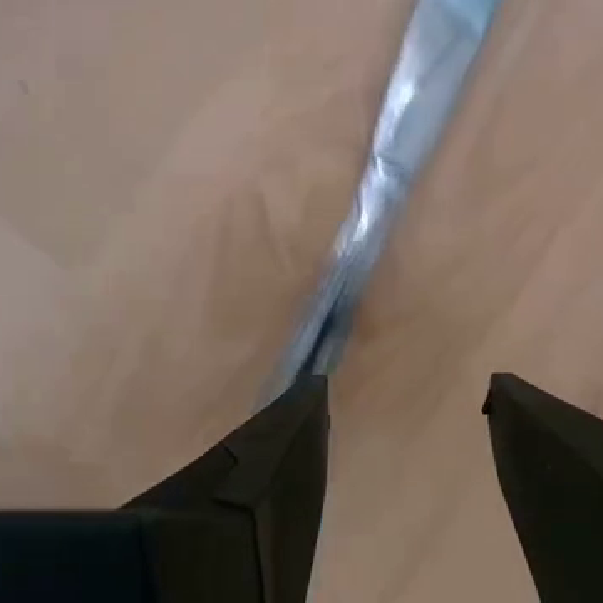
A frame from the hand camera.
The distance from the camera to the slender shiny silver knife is 13.7cm.
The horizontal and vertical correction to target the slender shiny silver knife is 0.9cm right and 5.8cm up.
